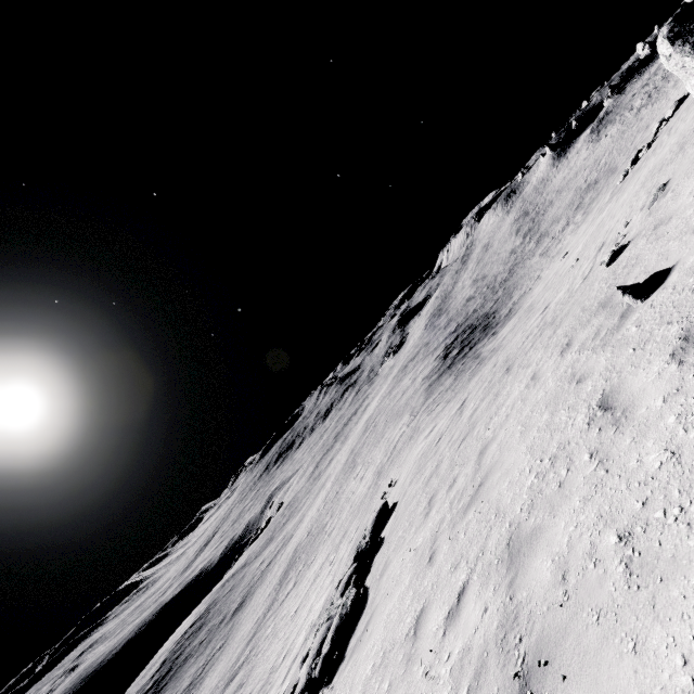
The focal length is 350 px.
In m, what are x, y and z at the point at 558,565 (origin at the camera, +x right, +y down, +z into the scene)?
(2.01, 2.07, 3.29)

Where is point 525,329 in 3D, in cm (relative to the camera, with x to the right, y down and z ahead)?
(834, -84, 1622)

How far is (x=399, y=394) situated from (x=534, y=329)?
1270 inches

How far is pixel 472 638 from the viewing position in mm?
3814

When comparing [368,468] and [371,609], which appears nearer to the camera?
[371,609]

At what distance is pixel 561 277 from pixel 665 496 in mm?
19597

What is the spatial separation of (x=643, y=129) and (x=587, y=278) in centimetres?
4787

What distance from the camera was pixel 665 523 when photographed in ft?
8.36

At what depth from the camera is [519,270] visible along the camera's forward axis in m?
48.5

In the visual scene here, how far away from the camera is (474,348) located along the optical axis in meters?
30.1

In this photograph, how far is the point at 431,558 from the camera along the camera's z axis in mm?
6496

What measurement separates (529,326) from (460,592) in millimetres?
13187

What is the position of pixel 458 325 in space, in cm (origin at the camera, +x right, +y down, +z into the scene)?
(1753, -333, 5472)

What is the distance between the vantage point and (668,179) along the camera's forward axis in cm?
959

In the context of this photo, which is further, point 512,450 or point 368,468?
point 368,468

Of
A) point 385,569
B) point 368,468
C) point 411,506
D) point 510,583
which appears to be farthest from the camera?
point 368,468

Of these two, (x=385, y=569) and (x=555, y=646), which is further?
(x=385, y=569)

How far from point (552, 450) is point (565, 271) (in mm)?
17649

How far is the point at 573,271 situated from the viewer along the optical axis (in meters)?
16.1

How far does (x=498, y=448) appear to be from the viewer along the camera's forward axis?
7.20 m

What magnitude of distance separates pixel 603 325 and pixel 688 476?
4645 millimetres

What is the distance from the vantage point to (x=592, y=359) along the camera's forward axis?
581cm

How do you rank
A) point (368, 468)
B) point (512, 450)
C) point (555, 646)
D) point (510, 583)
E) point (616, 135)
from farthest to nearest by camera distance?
point (616, 135) → point (368, 468) → point (512, 450) → point (510, 583) → point (555, 646)
